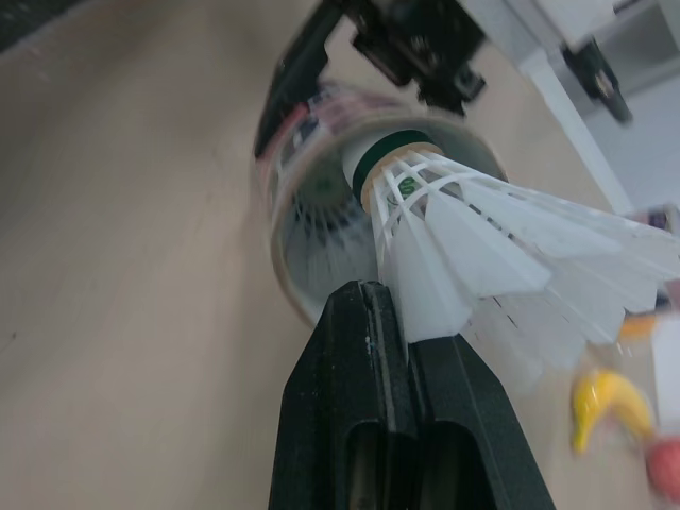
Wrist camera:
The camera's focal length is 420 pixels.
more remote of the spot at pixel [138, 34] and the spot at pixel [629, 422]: The spot at pixel [629, 422]
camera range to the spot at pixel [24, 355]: 14.8 cm
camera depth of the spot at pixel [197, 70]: 22.5 cm
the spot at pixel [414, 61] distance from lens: 17.2 cm
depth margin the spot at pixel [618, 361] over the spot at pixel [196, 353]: 31.9 cm
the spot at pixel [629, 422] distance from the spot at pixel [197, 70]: 53.7 cm
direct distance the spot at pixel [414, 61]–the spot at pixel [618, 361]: 50.3 cm
